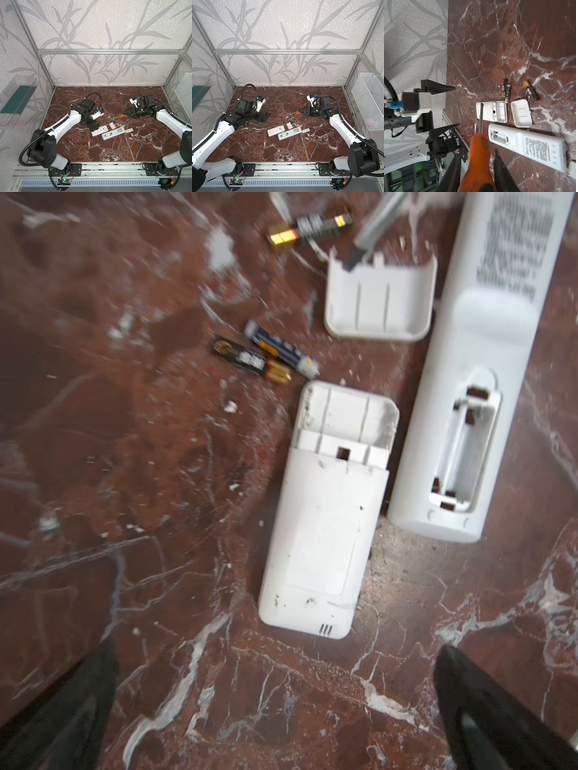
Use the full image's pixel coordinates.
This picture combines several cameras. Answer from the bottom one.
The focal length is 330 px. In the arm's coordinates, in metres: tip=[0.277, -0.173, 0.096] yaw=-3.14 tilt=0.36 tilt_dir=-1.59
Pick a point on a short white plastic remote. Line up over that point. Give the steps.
Short white plastic remote: pixel (318, 542)
Where the gripper would land: (269, 563)
Gap right in the image ≈ 0.027 m
Gap up in the image ≈ 0.012 m
Image right, in the arm's axes = (cos(yaw), sin(yaw)) = (cos(-3.14), sin(-3.14)) = (-1.000, -0.002)
Image up, in the arm's axes = (-sin(yaw), cos(yaw)) = (0.002, -1.000)
Move = gap right × image right + gap up × image up = 0.027 × (-1.000, -0.002) + 0.012 × (0.002, -1.000) = (-0.027, -0.012) m
New position = tip + move = (0.277, -0.173) + (-0.027, -0.012) = (0.250, -0.185) m
Length of the move = √((-0.027)² + (-0.012)²) = 0.030 m
Already lined up (within 0.02 m)? 0.030 ≥ 0.02, so no
